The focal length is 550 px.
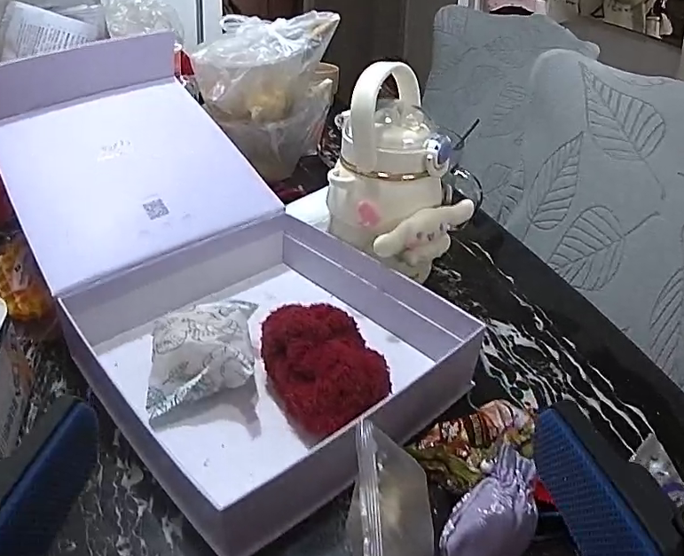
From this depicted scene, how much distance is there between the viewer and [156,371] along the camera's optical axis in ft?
1.130

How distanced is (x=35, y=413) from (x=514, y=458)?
0.319 m

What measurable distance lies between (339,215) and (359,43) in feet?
10.065

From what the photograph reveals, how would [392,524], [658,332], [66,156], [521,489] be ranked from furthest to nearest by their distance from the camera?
[658,332]
[66,156]
[521,489]
[392,524]

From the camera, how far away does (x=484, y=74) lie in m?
0.970

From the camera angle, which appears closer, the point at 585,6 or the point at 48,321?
the point at 48,321

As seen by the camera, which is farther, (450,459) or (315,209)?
(315,209)

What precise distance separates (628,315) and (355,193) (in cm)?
34.3

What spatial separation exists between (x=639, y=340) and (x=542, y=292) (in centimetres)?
13.7

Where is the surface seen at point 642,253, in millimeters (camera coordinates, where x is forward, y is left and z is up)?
(535, -332, 23)

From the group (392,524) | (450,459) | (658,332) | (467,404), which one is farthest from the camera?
(658,332)

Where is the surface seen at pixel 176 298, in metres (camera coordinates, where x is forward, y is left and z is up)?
(0.442, 0.138, -0.018)

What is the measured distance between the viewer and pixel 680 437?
35.0 centimetres

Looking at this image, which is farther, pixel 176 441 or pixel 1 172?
pixel 1 172

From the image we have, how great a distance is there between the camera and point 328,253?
46.7 centimetres

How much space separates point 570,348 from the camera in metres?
0.439

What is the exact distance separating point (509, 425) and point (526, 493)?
5.3 cm

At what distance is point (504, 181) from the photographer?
0.706 meters

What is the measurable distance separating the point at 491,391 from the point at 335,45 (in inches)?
138.56

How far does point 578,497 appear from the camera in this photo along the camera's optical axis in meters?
0.090

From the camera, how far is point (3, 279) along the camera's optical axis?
40.8cm

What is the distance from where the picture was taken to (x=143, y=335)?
1.369 feet

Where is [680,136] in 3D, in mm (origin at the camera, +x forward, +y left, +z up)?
(518, -389, 154)
